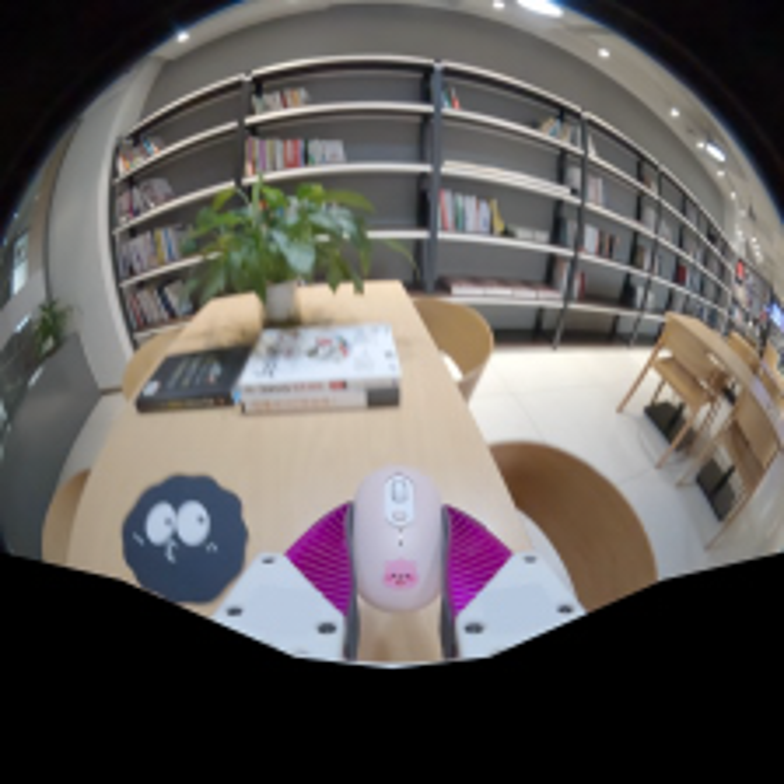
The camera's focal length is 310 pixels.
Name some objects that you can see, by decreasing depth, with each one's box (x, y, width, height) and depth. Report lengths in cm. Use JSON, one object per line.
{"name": "wooden chair", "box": [413, 298, 81, 101], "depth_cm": 90.1}
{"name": "wooden chair", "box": [122, 329, 60, 73], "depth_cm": 69.7}
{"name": "white thick book", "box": [238, 322, 164, 77], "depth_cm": 51.9}
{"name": "black book", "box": [136, 346, 116, 67], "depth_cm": 50.3}
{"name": "wooden table", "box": [70, 284, 462, 378], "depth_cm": 38.6}
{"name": "wooden chair", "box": [490, 441, 168, 171], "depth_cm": 35.3}
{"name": "dark round mouse pad", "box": [122, 476, 126, 126], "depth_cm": 28.1}

